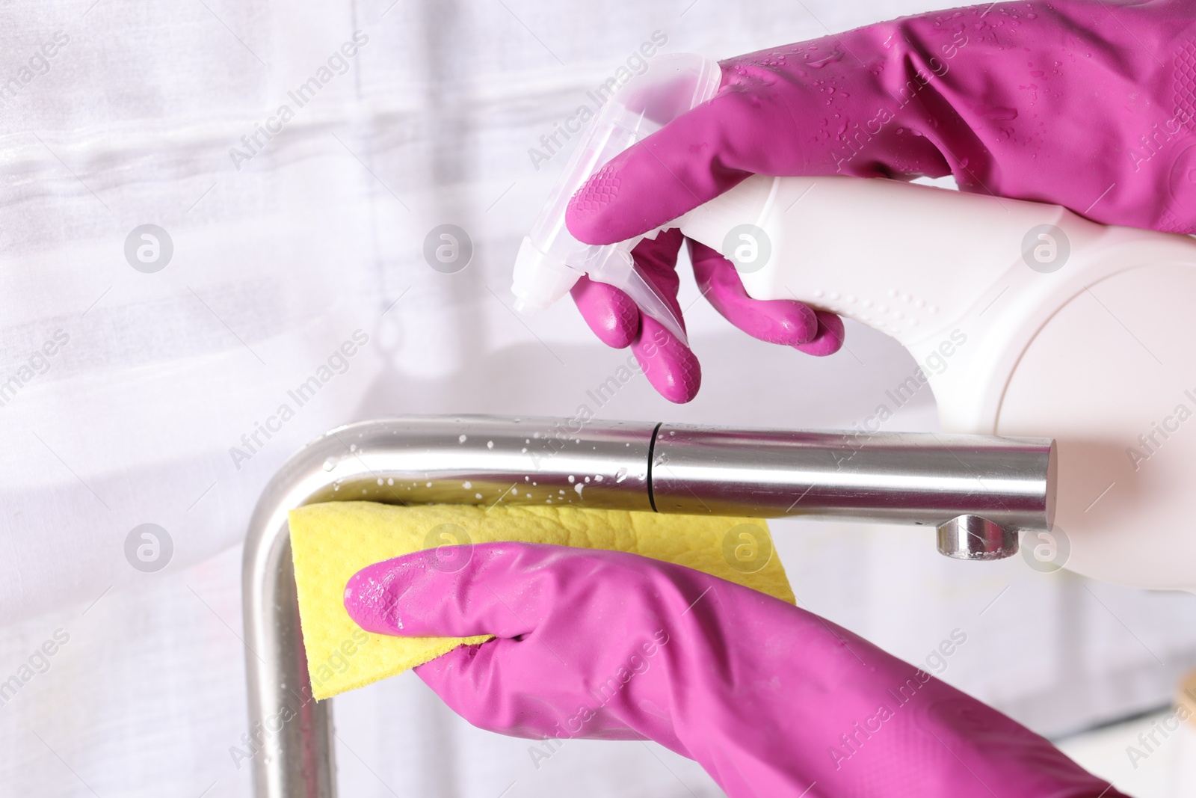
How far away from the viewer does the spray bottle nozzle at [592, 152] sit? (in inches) The spray bottle nozzle at [592, 152] sits about 15.0 inches away.
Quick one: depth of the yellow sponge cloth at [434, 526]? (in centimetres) 38.5 centimetres, roughly.
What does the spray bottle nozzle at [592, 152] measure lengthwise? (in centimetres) About 8.7 centimetres.
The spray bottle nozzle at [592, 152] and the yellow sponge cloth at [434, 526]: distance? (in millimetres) About 123 millimetres.
